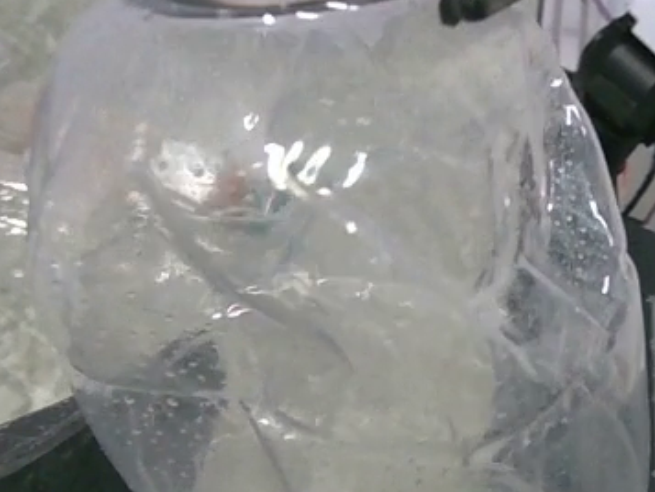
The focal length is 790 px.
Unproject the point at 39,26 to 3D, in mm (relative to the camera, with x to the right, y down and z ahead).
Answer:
(-196, -152, 600)

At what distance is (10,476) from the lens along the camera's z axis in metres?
0.090

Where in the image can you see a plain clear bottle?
(342, 357)

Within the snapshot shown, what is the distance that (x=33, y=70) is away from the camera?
58.0 cm

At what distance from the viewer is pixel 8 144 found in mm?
542

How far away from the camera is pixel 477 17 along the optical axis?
0.060 metres

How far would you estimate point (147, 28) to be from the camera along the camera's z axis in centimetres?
6.7

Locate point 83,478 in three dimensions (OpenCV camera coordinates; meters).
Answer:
(-0.030, 0.029, 0.105)

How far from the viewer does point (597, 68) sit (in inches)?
21.42

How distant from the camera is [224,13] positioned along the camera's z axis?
64 mm

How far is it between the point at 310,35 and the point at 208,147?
0.040ft

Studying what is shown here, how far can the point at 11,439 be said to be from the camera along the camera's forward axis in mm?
103
